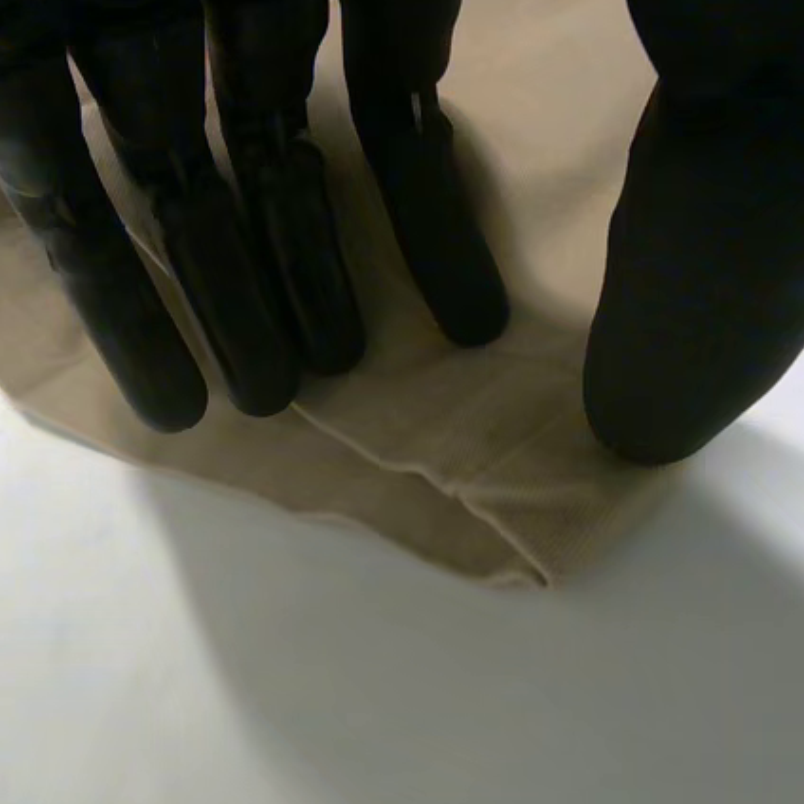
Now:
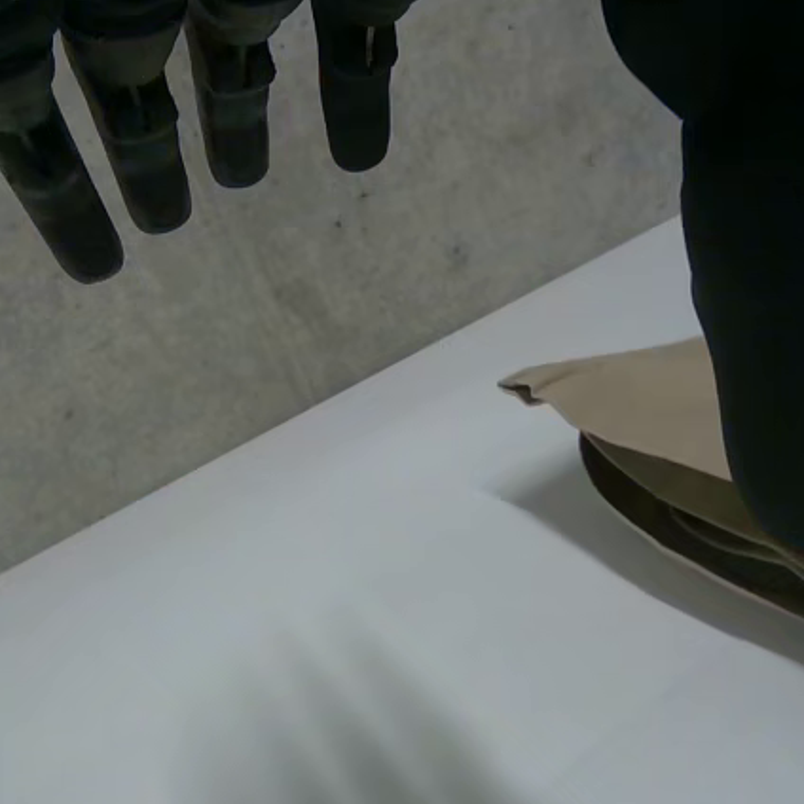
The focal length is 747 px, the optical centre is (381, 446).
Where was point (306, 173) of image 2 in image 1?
out of view
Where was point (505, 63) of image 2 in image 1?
out of view
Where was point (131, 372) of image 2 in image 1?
out of view
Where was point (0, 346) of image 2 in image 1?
out of view
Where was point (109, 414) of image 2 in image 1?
out of view
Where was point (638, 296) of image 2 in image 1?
out of view
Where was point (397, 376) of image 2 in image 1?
out of view
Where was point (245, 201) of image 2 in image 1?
out of view
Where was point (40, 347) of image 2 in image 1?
out of view
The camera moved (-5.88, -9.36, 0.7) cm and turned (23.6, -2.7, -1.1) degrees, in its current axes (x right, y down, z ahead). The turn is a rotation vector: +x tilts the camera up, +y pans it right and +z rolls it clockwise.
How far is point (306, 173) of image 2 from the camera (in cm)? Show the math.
Match in image 1: out of view, so can't triangulate
Depth ≈ 71.2 cm
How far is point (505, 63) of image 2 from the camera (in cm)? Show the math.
Match in image 1: out of view, so can't triangulate
Depth ≈ 77.4 cm
